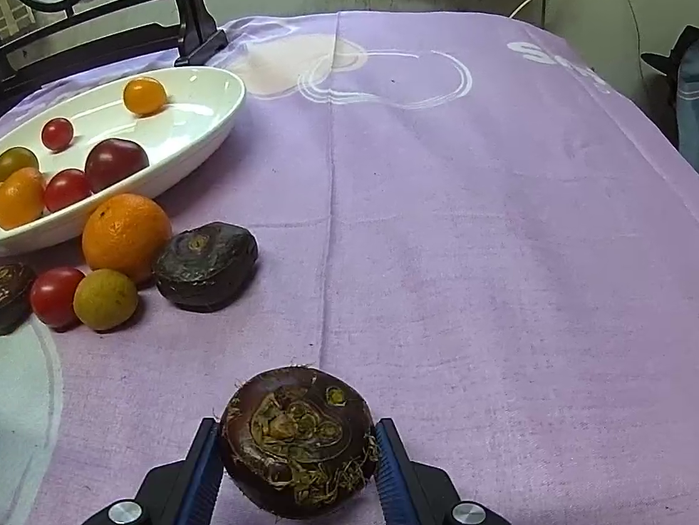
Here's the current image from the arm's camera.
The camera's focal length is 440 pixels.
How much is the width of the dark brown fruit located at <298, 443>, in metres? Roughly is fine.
Approx. 0.04m
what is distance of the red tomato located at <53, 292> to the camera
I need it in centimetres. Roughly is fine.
Approx. 18cm
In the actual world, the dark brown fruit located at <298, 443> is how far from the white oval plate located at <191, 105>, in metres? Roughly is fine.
Approx. 0.32m
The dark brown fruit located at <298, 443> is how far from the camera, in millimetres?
Approx. 106mm
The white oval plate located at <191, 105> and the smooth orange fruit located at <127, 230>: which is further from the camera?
The white oval plate
